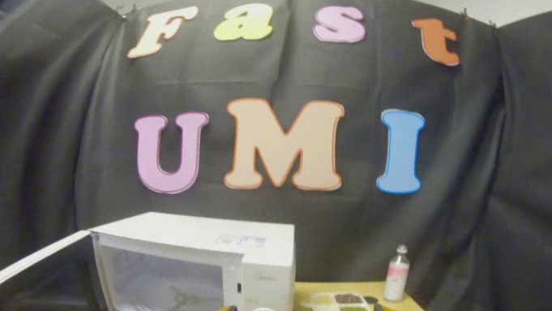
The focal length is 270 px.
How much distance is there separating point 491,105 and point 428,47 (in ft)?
1.211

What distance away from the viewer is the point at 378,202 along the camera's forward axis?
79.6cm

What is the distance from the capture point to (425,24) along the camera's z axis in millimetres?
861

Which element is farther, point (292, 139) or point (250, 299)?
point (292, 139)

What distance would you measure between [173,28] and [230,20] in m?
0.260

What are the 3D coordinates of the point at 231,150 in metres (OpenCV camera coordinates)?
(-0.145, -0.021, 0.843)

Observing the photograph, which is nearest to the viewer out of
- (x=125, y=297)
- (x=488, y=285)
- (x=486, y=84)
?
(x=125, y=297)

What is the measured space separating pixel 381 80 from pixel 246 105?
1.568ft

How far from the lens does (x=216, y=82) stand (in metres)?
0.873

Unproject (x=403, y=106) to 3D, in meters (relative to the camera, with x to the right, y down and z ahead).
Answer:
(0.435, -0.212, 0.827)

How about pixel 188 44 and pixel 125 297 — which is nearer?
pixel 125 297

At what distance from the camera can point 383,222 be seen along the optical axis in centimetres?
79.7

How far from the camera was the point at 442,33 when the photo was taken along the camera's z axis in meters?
0.846

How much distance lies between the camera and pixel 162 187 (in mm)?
838

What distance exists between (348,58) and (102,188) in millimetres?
1066

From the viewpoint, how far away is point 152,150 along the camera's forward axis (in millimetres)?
854

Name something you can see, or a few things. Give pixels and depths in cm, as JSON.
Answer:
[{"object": "microwave oven", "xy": [241, 269], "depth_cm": 39.9}]

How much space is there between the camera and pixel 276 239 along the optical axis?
511 mm
